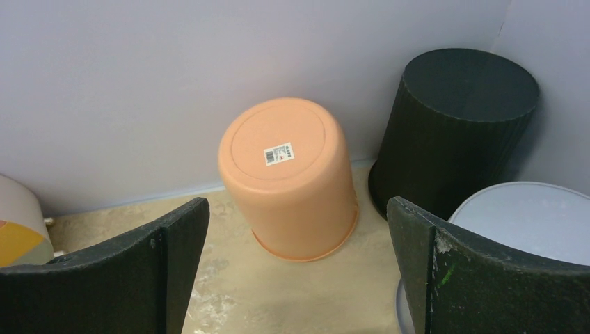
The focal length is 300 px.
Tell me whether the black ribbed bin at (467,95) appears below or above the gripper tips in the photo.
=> Above
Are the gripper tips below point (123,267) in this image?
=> No
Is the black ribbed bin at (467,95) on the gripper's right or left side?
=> Right
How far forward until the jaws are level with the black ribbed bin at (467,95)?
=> 25.7 centimeters
